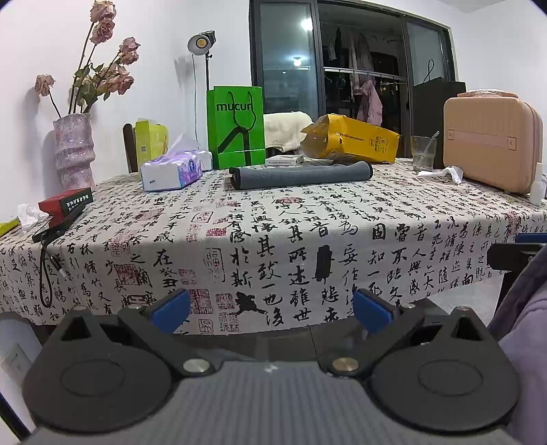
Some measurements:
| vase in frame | 1 |
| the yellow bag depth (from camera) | 0.715 metres |
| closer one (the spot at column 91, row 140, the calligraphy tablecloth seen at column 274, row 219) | the calligraphy tablecloth seen at column 274, row 219 |
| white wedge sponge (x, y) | white wedge sponge not found |
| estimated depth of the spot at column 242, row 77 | 1.954 metres |
